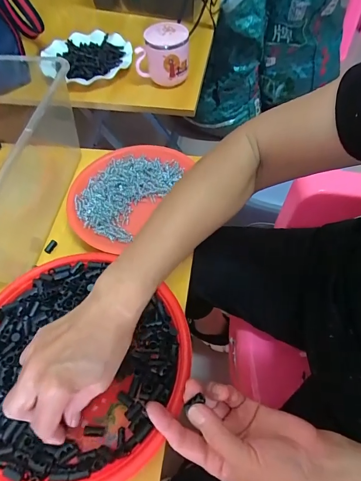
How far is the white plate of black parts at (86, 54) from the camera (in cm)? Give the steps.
Edges: (40, 64), (133, 53)
Actual size ≈ 19.2 cm
Size in pixels = √((133 - 40)² + (64 - 53)²) = 94 px
Focal length ≈ 320 px
Distance from the camera = focal length × actual size / size in pixels = 320 × 19.2 / 94 = 65.4 cm
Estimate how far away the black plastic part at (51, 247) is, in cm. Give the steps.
Edges: (55, 240), (46, 253)
Actual size ≈ 2.1 cm
Size in pixels = √((55 - 46)² + (253 - 240)²) = 16 px
Distance from the camera = focal length × actual size / size in pixels = 320 × 2.1 / 16 = 42.0 cm
